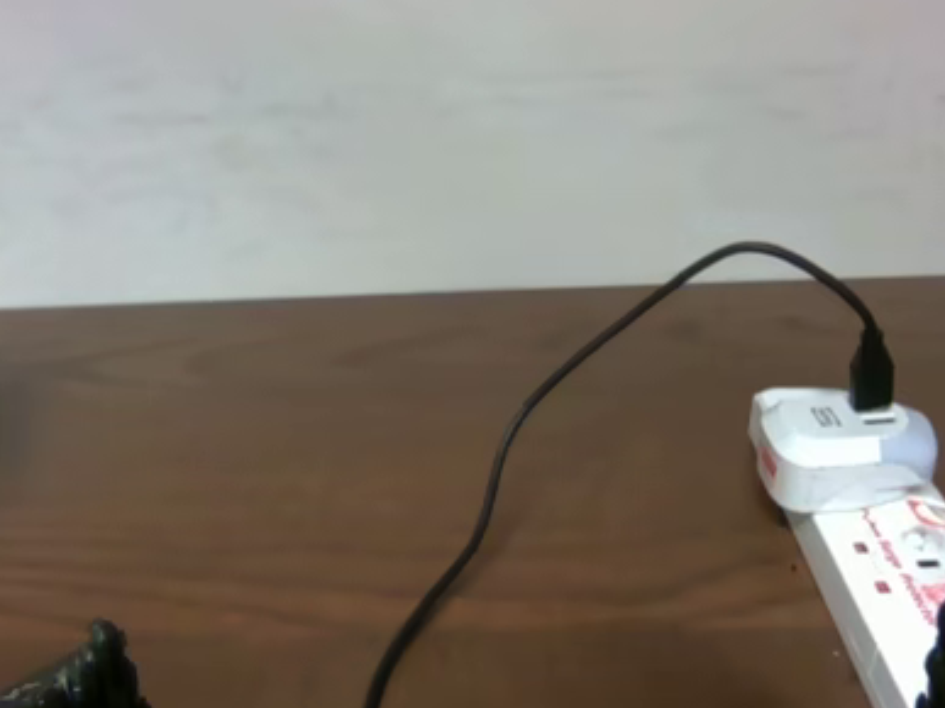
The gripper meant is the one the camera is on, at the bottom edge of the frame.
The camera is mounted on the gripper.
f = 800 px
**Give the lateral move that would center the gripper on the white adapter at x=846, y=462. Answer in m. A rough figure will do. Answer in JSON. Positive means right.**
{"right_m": 0.13}

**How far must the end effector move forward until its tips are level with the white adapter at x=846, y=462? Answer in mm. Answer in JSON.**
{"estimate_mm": 212}

